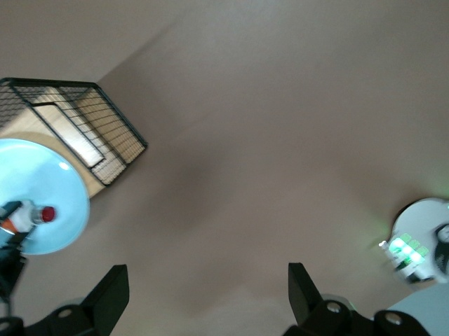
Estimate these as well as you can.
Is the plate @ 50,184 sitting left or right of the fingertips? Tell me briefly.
Left.
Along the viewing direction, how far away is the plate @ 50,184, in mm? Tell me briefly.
402 mm from the camera.
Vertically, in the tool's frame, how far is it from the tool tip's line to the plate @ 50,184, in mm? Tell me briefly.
Looks like 9 mm up.
